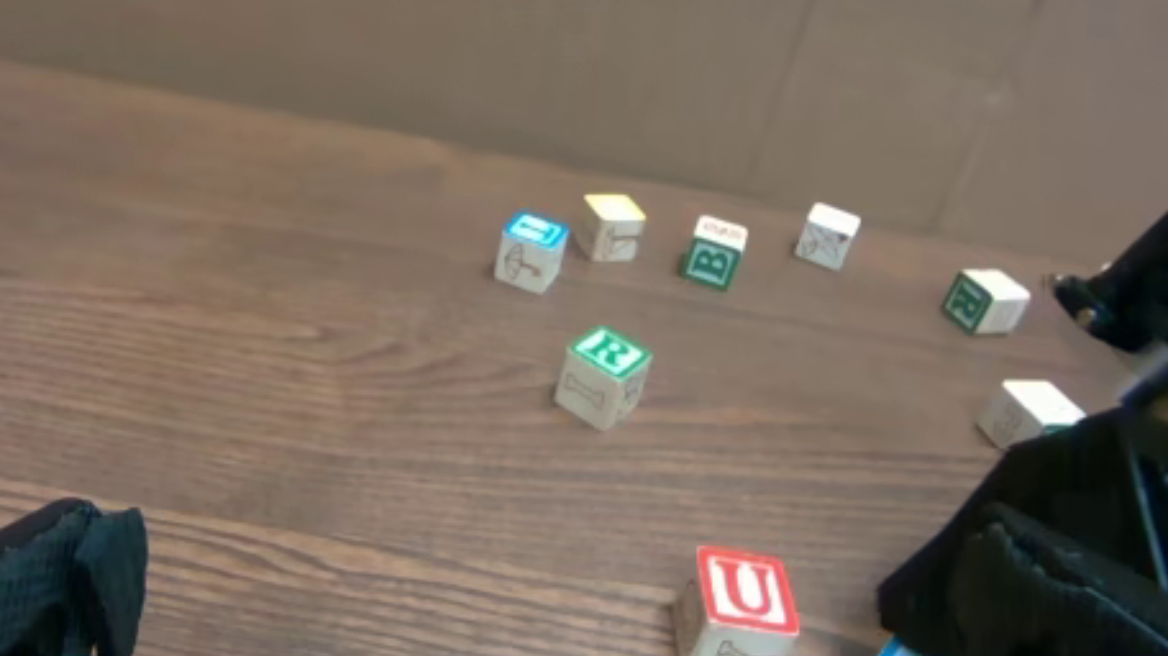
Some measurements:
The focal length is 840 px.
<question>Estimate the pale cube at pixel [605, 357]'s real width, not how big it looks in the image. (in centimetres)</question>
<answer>3.8 cm.</answer>
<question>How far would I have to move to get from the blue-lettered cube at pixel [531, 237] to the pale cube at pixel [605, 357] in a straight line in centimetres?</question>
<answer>10.2 cm.</answer>
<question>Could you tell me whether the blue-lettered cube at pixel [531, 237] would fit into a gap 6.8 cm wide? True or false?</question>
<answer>True.</answer>
